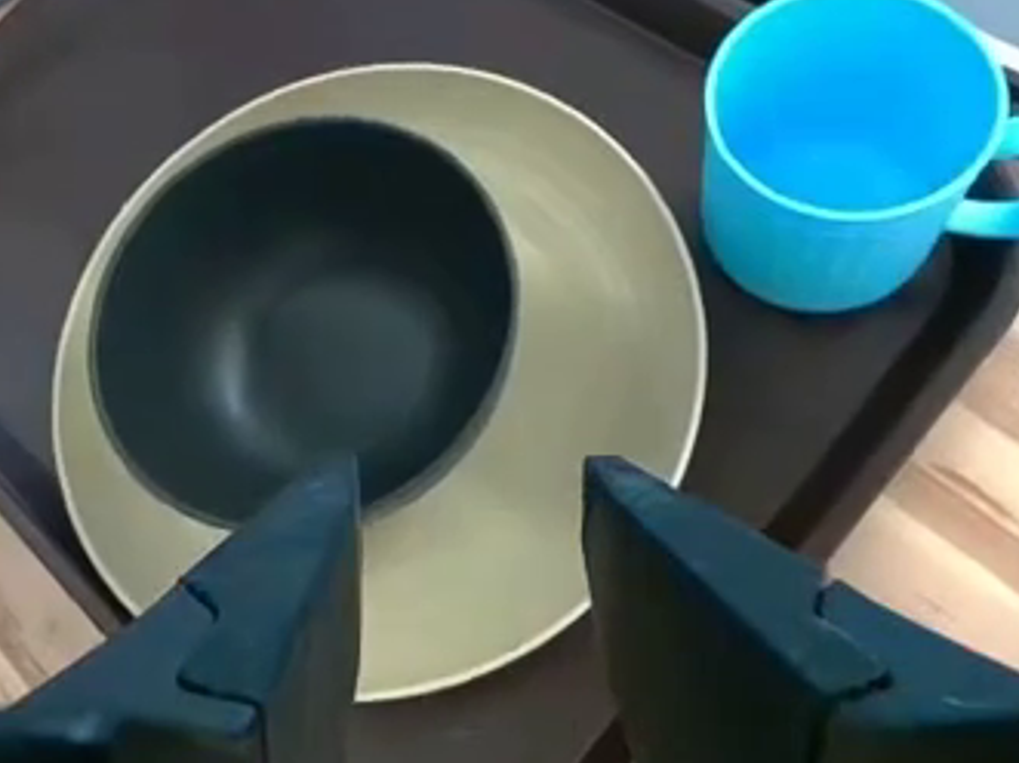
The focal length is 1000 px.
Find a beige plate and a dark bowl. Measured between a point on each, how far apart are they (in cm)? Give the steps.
Beige plate: at (472, 552), depth ≈ 36.5 cm
Dark bowl: at (306, 293), depth ≈ 39.4 cm
Gap across the image ≈ 11.4 cm
Depth gap = 39.4 − 36.5 = 2.9 cm
Straight-line distance = √(gap across the image² + depth gap²) = √(11.4² + 2.9²) = 11.8 cm
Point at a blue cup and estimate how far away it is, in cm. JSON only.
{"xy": [860, 121], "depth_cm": 36.2}
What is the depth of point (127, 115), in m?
0.49
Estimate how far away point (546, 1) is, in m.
0.46
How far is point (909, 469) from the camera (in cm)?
34.7
